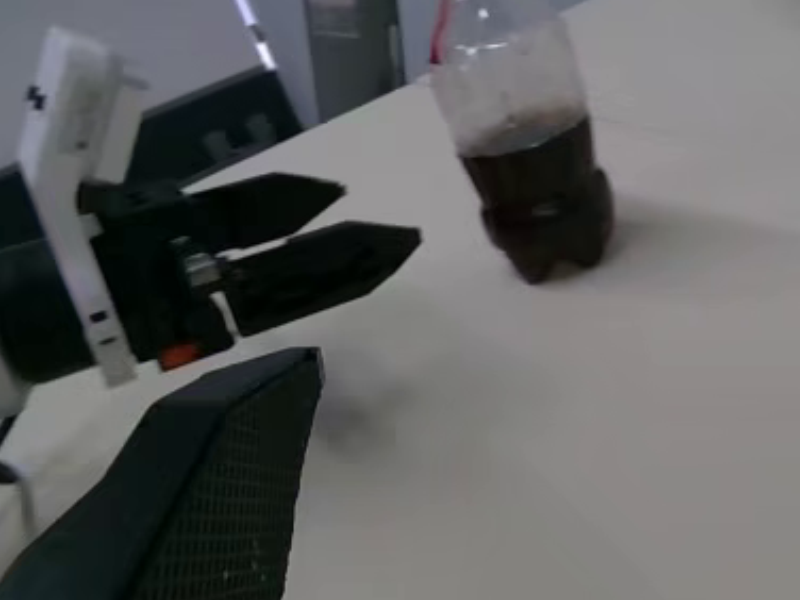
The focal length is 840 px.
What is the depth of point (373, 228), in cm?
32.1
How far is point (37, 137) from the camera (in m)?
0.259
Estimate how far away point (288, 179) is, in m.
0.374
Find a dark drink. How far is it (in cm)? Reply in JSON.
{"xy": [543, 188], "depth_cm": 36.6}
